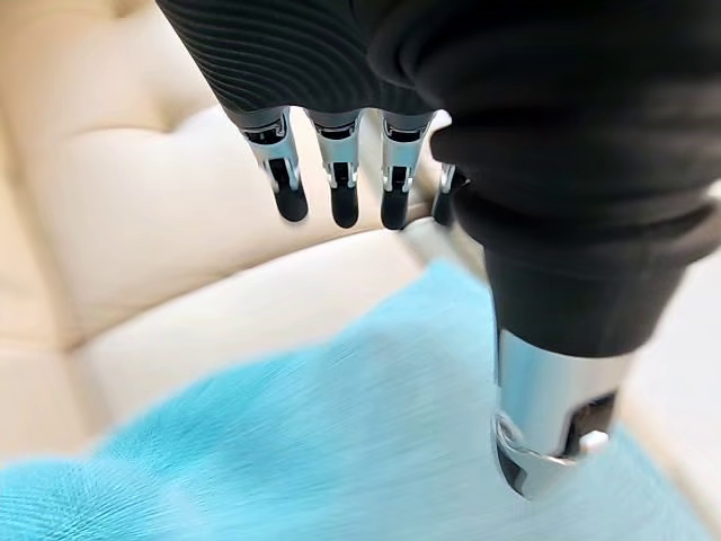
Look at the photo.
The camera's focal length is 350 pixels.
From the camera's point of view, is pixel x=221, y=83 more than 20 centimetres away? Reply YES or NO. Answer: NO
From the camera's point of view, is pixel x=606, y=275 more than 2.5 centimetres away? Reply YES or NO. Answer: YES
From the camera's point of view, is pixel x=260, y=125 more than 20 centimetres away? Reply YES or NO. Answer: NO
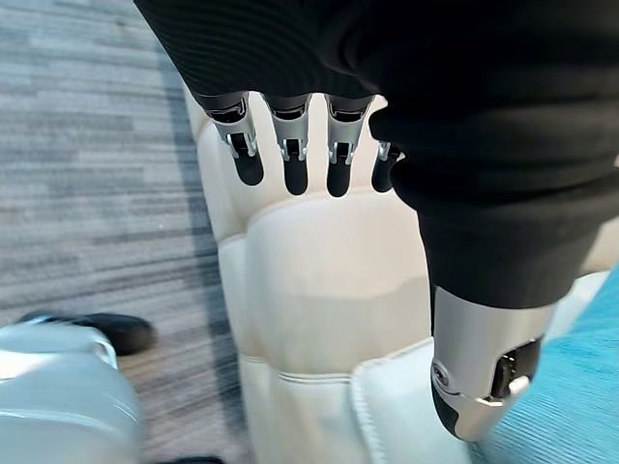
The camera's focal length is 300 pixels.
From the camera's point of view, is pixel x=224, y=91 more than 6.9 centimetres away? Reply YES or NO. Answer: YES
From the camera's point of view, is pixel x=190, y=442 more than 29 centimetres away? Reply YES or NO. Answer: YES
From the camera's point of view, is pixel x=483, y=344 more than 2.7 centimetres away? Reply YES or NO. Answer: YES
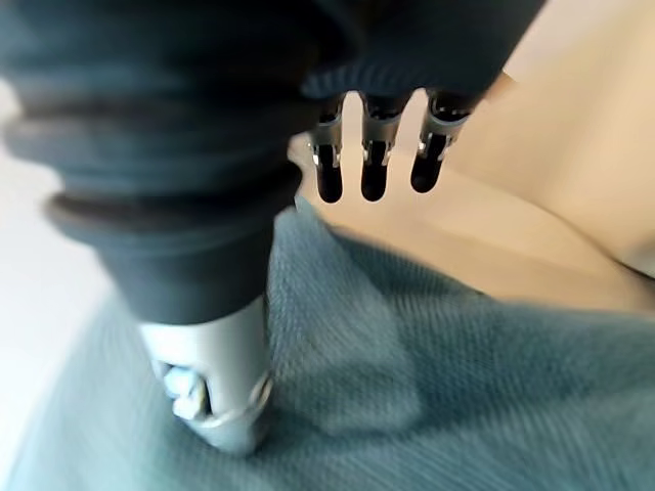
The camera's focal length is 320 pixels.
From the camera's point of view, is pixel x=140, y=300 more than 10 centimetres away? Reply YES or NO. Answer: NO
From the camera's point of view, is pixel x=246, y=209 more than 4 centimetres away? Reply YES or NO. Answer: YES
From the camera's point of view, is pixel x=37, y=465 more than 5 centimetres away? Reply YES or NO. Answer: YES
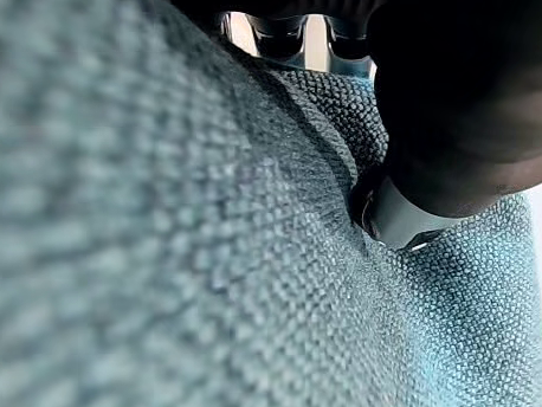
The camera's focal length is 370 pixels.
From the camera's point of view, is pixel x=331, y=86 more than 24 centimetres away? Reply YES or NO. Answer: NO
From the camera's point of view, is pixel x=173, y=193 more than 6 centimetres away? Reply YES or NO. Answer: NO
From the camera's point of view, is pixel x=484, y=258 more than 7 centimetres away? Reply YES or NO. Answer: YES
